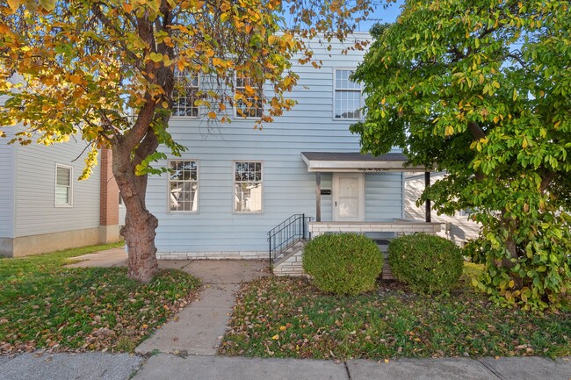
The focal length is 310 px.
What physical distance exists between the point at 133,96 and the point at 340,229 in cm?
487

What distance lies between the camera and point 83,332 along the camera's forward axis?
407 cm

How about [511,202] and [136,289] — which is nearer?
[511,202]

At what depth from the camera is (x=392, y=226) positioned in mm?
7102

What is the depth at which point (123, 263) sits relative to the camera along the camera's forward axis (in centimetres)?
840

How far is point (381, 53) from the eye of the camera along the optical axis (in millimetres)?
5145

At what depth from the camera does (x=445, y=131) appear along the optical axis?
14.4 feet

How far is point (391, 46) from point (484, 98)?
165 centimetres

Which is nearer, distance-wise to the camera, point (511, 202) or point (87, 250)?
point (511, 202)

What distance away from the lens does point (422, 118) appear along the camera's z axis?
520 centimetres

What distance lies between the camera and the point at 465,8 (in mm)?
4461

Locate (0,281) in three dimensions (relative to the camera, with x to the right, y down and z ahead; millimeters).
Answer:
(-5951, 1907, 6430)

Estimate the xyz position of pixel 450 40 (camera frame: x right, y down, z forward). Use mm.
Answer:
(2465, -2235, 4609)

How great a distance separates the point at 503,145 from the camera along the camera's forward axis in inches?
171

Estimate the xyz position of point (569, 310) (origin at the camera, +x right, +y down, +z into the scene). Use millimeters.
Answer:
(4455, 1887, 4828)

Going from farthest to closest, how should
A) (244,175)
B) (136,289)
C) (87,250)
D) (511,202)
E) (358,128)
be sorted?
(87,250) → (244,175) → (358,128) → (136,289) → (511,202)

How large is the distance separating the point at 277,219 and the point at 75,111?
5.94 meters

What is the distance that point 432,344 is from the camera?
3781 mm

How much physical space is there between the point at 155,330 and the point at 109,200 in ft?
43.5

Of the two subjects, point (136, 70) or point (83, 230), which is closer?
point (136, 70)

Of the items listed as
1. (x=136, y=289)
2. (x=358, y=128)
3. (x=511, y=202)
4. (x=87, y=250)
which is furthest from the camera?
(x=87, y=250)

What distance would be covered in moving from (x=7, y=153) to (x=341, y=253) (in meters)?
11.2

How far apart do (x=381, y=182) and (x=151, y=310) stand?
24.1ft
